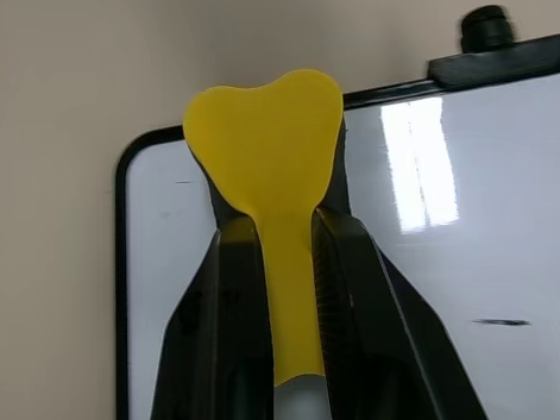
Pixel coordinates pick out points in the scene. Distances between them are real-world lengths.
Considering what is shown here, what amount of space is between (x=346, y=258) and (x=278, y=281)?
1.03 inches

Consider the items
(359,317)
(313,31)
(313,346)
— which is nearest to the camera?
(359,317)

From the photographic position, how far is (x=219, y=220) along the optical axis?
0.10 m

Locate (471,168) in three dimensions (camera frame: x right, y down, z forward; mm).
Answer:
(48, -11, 121)

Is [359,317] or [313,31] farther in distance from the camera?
[313,31]

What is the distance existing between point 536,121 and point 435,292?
0.05 metres

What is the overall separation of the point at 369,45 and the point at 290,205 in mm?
64

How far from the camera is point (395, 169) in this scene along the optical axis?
124 mm

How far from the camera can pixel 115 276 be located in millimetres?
130

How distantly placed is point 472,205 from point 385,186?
0.02 meters

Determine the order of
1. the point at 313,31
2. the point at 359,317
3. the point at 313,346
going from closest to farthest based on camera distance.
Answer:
the point at 359,317 < the point at 313,346 < the point at 313,31

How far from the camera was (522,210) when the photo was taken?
11.7 centimetres

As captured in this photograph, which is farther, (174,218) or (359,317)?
(174,218)

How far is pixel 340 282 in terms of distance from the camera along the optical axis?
7.4cm

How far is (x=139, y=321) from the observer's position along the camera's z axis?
12.5 cm

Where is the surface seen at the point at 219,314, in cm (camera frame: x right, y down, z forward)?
(-0.9, 1.5, 6.8)

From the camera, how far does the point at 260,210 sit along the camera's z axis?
3.99 inches

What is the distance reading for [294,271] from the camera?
10.0cm

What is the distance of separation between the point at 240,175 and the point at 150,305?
4.9 cm

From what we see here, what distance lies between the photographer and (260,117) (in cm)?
10.1

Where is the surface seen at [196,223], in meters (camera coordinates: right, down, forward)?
(-0.023, 0.004, 0.129)

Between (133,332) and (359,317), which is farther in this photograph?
(133,332)

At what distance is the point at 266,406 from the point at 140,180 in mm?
85
